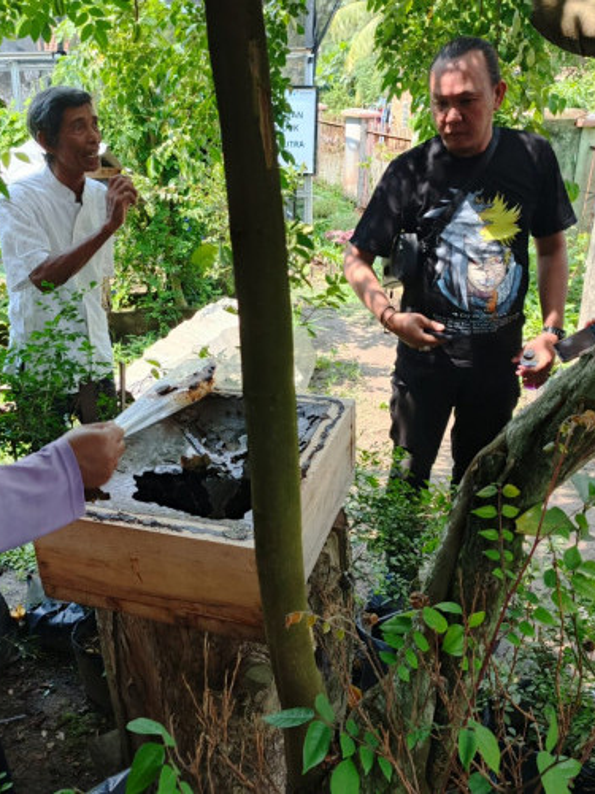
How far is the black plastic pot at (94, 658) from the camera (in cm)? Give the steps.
Opposite edges: (88, 612), (108, 717)
Real size ≈ 41.2 cm
Size in pixels = sqrt((108 - 88)^2 + (717 - 612)^2) = 107 px
Focal length ≈ 730 px
Distance from the camera = focal length * real size / size in pixels = 730 * 41.2 / 107 = 281.1 cm
